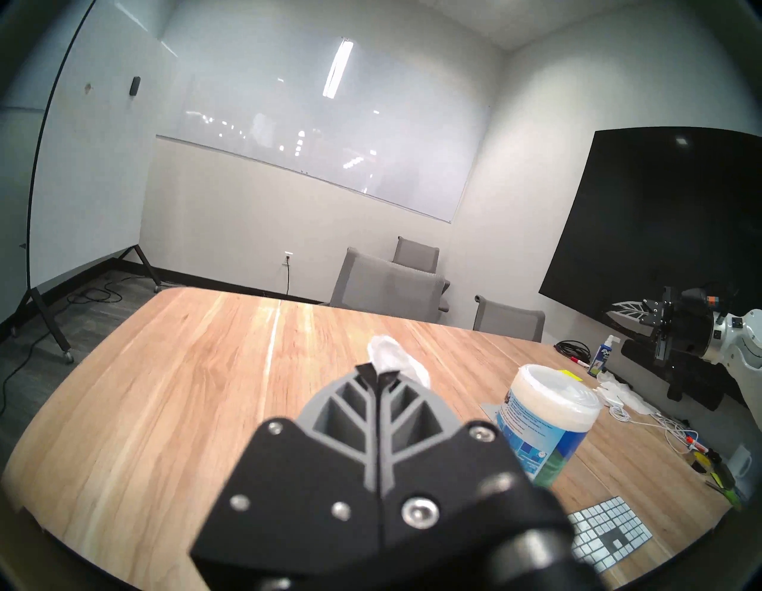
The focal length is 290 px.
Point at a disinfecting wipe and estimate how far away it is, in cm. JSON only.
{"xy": [549, 411], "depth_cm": 29.4}
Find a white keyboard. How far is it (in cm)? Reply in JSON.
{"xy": [607, 528], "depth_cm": 34.7}
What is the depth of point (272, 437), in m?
0.072
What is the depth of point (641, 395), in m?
1.062
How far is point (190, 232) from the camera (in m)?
2.377
